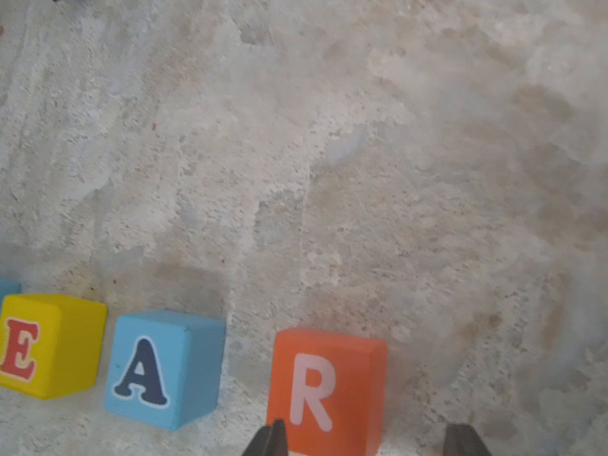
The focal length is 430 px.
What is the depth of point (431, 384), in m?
0.125
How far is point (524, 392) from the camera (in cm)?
11.7
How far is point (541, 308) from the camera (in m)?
0.118
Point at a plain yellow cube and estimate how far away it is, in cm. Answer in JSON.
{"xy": [48, 334], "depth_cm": 15.1}
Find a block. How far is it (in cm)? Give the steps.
Pixel: (163, 380)
Edges: (110, 361), (219, 377)
Span in pixels = √((219 − 110)² + (377 − 361)²) = 110 px
Physical span ≈ 3.5 cm
Depth = focal length × physical span ÷ span in pixels = 430 × 3.5 ÷ 110 = 13.7 cm
